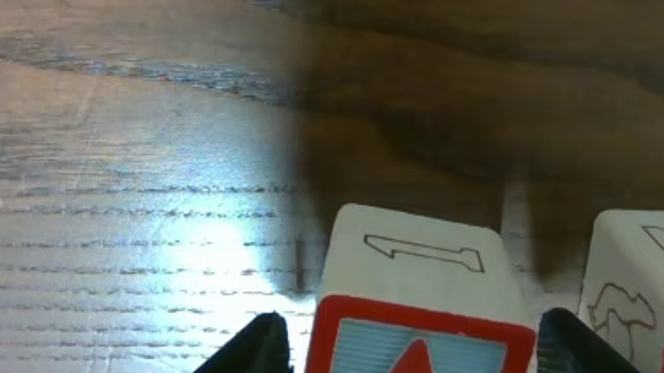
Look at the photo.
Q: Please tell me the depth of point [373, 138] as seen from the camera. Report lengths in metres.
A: 0.098 m
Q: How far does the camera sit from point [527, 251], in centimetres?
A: 10.3 cm
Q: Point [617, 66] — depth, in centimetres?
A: 8.9 cm
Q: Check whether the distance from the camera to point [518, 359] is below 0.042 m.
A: no
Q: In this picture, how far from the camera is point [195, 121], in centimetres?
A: 10.0 cm
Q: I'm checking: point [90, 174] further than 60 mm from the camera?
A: yes
